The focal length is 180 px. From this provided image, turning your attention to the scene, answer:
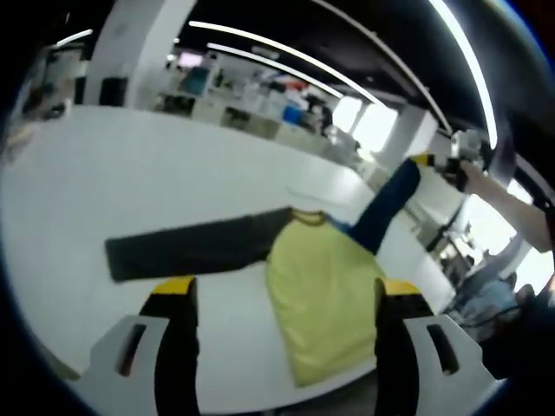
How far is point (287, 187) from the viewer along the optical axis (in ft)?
2.158

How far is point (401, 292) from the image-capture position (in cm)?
8.2

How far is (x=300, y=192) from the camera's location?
26.27 inches

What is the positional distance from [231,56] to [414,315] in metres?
8.460

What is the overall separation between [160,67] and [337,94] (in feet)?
25.140

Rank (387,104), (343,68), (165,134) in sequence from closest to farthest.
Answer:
(165,134) → (343,68) → (387,104)

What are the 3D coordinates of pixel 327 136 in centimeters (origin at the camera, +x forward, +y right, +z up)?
(276.4, 67.8, 106.0)

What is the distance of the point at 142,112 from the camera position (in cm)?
73.6

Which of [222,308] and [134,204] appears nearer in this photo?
[222,308]

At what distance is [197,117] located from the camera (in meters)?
1.944

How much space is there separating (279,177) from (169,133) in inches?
20.53

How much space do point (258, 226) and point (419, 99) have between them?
527.9cm

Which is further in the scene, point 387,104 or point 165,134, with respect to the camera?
point 387,104

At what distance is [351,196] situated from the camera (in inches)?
34.54

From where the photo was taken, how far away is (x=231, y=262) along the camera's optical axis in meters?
0.309

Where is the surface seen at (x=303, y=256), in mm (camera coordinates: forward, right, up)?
(398, 43, -120)

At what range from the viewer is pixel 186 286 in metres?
0.090

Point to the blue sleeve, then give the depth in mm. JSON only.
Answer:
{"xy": [388, 204], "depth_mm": 423}
